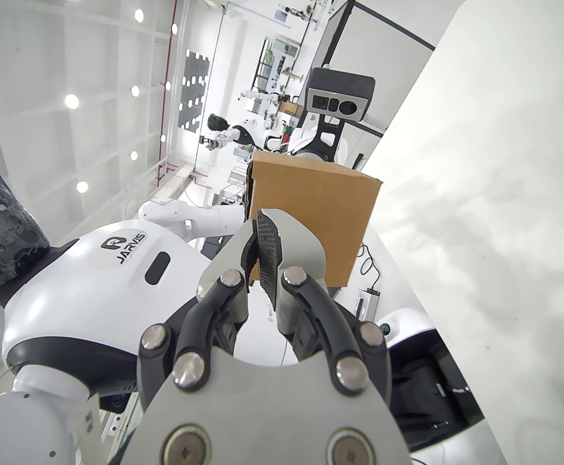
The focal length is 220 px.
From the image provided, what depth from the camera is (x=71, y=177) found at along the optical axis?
3597 mm

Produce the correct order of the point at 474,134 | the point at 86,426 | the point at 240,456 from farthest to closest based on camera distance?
1. the point at 474,134
2. the point at 86,426
3. the point at 240,456

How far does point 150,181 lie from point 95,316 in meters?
6.77

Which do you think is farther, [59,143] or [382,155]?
[59,143]

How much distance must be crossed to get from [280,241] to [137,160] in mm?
6690

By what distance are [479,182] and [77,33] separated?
17.871 ft

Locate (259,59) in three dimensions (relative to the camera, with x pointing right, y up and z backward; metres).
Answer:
(-0.645, 4.831, -5.690)

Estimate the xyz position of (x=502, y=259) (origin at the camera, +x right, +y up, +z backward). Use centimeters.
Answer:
(31.6, -3.9, -29.9)

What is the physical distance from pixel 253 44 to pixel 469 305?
7514mm

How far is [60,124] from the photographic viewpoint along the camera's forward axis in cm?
315.6

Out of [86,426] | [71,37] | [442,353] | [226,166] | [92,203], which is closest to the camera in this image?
[86,426]

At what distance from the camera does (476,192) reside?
1.186ft

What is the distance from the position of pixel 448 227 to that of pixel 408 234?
0.303 feet

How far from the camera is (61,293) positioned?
269 mm

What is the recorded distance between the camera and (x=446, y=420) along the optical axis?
644 millimetres

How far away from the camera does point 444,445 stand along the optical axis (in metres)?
0.56

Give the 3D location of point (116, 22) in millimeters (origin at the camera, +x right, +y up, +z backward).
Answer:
(-3137, 3976, -3485)

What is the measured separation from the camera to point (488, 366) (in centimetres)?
27.6

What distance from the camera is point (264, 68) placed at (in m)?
5.76

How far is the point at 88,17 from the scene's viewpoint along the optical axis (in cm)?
295.1

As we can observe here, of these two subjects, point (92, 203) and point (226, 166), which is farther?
point (226, 166)

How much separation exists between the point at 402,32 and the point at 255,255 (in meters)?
1.12

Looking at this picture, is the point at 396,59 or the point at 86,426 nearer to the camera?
the point at 86,426
